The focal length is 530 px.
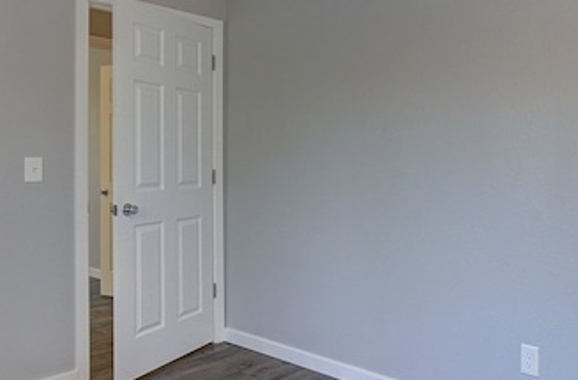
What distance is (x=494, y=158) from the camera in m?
2.21

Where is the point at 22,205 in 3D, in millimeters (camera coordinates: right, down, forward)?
(-1288, 73, 2957)

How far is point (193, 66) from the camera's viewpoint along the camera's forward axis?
347 centimetres

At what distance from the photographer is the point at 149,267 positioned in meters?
3.27

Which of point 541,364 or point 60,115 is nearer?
point 541,364

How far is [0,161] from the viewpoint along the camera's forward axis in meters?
2.89

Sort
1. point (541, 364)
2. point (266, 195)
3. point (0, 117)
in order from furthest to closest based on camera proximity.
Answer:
1. point (266, 195)
2. point (0, 117)
3. point (541, 364)

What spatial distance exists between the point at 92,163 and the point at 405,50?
3731mm

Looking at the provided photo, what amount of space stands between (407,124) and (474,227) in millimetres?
609

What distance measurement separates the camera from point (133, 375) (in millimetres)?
3154

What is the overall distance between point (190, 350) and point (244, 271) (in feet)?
1.90

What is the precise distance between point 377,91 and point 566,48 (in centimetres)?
98

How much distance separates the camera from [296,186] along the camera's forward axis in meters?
3.18

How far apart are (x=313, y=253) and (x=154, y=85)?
4.37 ft

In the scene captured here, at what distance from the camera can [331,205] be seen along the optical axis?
2969mm

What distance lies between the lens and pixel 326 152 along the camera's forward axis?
298 centimetres

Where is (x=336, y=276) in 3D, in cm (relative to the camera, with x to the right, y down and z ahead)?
(28, 48, 297)

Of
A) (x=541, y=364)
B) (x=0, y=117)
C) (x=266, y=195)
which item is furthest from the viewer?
(x=266, y=195)

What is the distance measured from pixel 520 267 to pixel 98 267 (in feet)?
14.7

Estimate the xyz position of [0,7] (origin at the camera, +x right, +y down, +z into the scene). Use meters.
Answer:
(-1.35, -0.88, 2.86)

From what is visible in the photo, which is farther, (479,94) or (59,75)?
(59,75)

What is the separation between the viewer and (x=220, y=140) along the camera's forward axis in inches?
144

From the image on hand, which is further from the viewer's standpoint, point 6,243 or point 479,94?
point 6,243
